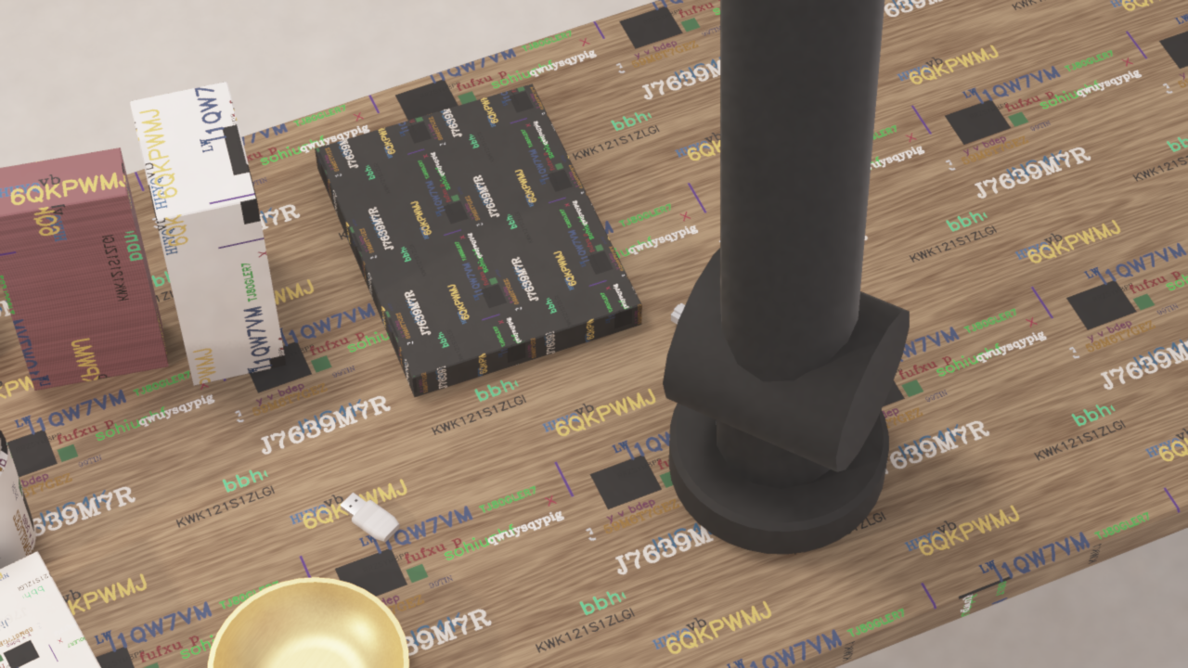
What's the range from the camera to the box located at (77, 270)? A rough figure will do. Reply in plain English.
Estimated at 1.6 meters.
For this image, is the plug located at (370, 518) less than 3 meters away from the camera? True or false?
True
closer to camera: the point at (897, 74) or the point at (290, 648)? Reply in plain English.
That would be the point at (290, 648).
What's the camera depth reading for the point at (203, 171)? A rough figure will do. Reply in plain English.
Its depth is about 1.6 meters.
The box located at (77, 270) to the point at (739, 150), how far? A rough figure will do. Reply in plain English.
Around 0.5 meters.
